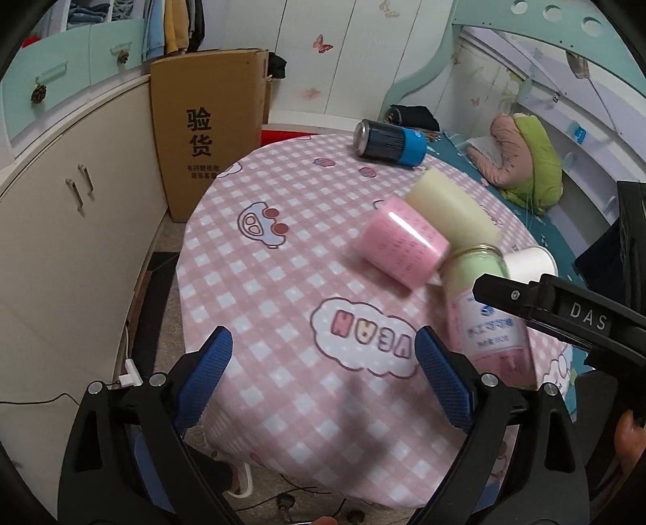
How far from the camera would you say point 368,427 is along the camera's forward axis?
0.135 meters

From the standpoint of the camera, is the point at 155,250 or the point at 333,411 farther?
the point at 155,250

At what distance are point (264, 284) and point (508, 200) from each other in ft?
4.992

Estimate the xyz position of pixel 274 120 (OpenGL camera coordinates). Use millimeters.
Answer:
(-277, 788, -1228)

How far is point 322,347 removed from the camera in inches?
6.70

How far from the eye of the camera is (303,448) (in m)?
0.121

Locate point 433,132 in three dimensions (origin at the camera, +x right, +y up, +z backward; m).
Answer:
(0.706, 0.820, -1.337)

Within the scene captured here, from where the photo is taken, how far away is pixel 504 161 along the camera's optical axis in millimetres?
1129

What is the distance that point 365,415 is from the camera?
14.1cm

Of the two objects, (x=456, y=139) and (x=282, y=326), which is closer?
(x=282, y=326)

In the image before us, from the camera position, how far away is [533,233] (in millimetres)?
972

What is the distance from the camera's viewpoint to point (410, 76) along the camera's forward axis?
1.243 meters

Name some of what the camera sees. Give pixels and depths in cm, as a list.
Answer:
- can cup (488,315): 13.5 cm
- cardboard box (206,137): 82.3 cm

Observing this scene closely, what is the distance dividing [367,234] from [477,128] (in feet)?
6.878

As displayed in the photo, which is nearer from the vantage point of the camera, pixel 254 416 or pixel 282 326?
pixel 254 416

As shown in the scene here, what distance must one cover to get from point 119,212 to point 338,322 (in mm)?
880

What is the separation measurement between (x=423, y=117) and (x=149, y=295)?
176.8 cm

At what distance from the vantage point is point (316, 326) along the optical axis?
18.1 centimetres
